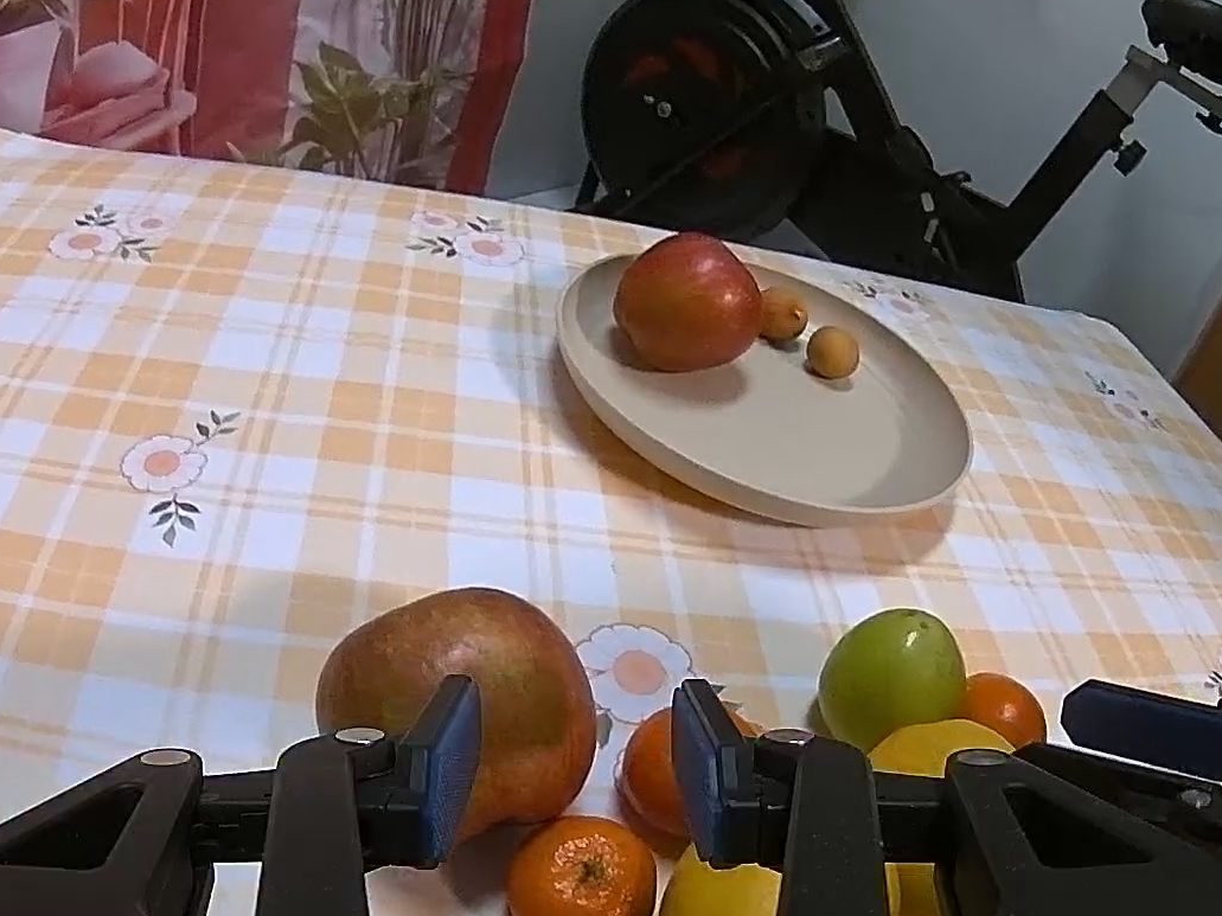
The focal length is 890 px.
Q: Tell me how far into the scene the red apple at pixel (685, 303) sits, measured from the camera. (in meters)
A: 0.37 m
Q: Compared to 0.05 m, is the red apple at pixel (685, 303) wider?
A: Yes
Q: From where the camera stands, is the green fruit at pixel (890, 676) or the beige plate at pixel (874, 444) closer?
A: The green fruit
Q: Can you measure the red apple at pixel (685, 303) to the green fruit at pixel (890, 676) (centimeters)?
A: 19 cm
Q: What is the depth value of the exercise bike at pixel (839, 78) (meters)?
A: 1.22 m
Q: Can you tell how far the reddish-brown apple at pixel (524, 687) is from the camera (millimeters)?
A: 193 mm
